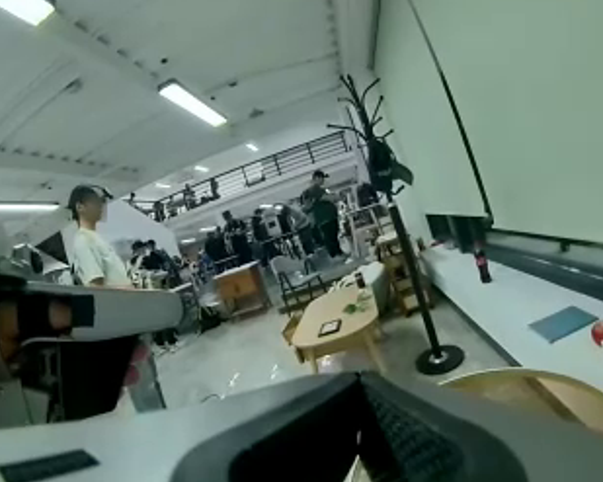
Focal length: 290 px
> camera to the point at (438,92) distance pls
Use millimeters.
Approx. 1499 millimeters
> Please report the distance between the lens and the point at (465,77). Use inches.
Approx. 43.7 inches
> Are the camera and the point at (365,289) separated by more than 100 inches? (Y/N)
N
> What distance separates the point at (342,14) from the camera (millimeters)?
Approx. 2142 millimeters
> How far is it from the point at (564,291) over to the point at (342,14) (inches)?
Approx. 103.2 inches
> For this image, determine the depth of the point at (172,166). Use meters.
Approx. 4.709 meters
